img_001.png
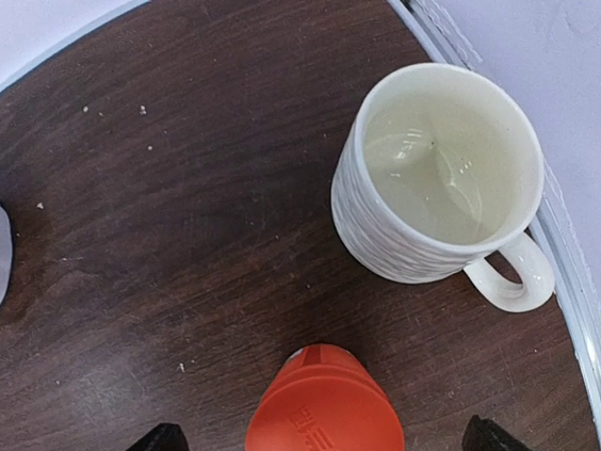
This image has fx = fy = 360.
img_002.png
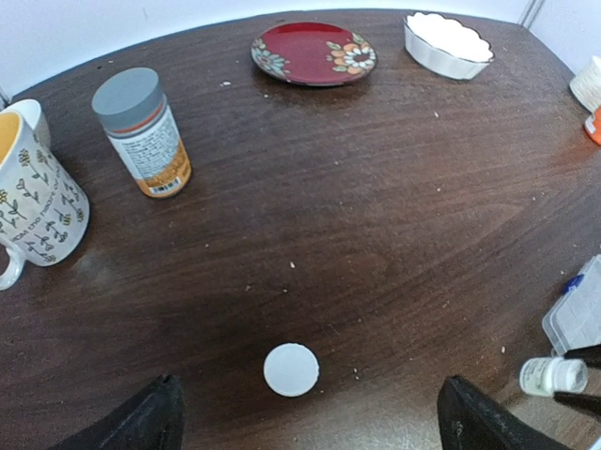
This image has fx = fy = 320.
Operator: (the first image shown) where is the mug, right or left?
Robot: right
